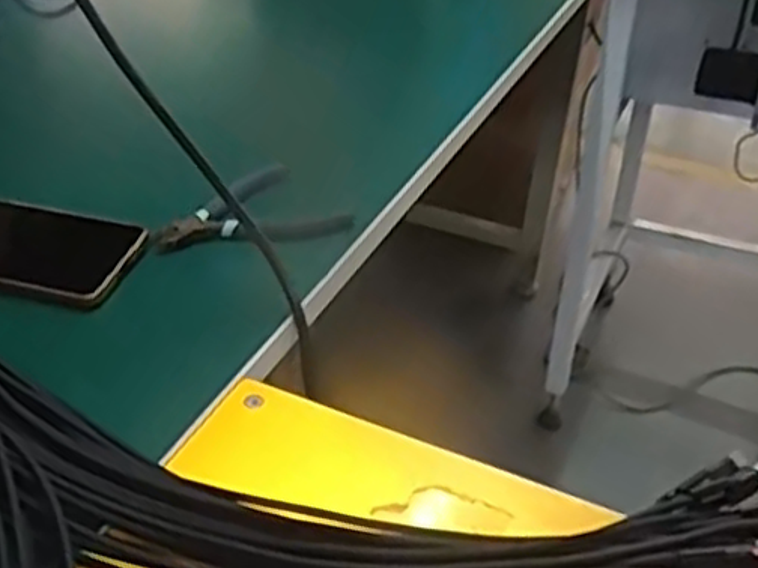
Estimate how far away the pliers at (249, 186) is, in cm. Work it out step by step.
Edge pixels: (150, 238), (354, 218)
Physical size across the line of sight ≈ 13.4 cm
Size in the image = √((354 − 150)² + (238 − 218)²) = 205 px
Focal length ≈ 950 px
Distance from the camera = focal length × physical size ÷ size in the image = 950 × 13.4 ÷ 205 = 62.1 cm
